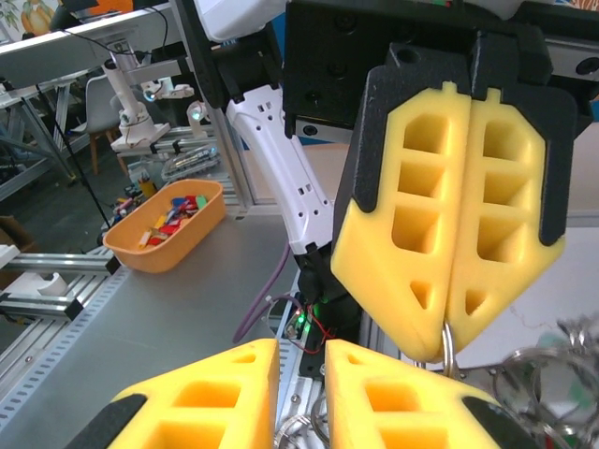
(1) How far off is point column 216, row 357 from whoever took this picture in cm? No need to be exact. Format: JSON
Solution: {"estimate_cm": 8}
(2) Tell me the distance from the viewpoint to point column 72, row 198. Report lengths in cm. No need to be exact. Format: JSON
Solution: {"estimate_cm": 306}
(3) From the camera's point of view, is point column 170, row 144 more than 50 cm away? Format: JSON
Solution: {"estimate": true}
